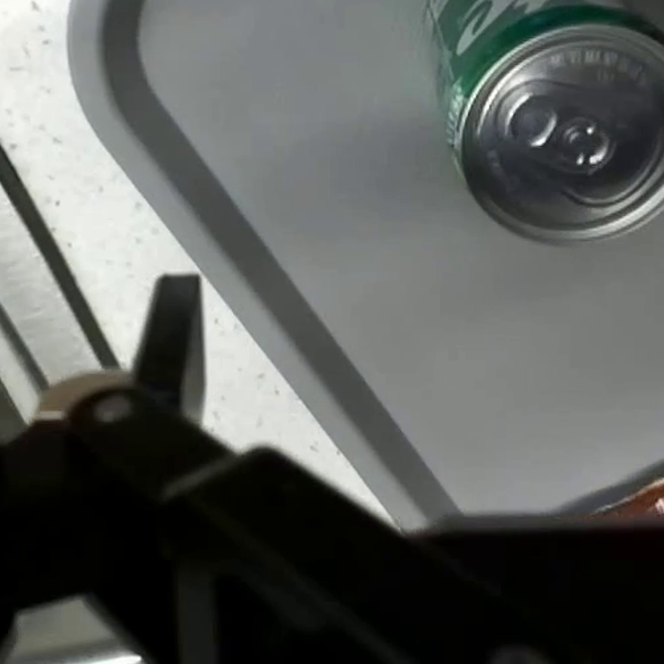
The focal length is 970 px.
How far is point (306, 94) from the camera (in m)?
0.326
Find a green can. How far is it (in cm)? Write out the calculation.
Position in the image: (570, 105)
Edges: (446, 141), (662, 33)
Span in the image = sqrt((662 - 446)^2 + (141 - 33)^2) = 241 px
True span: about 5.2 cm
Distance = focal length * true span / span in the image = 970 * 5.2 / 241 = 20.9 cm
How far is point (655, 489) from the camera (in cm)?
37.3
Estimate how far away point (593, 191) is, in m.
0.223
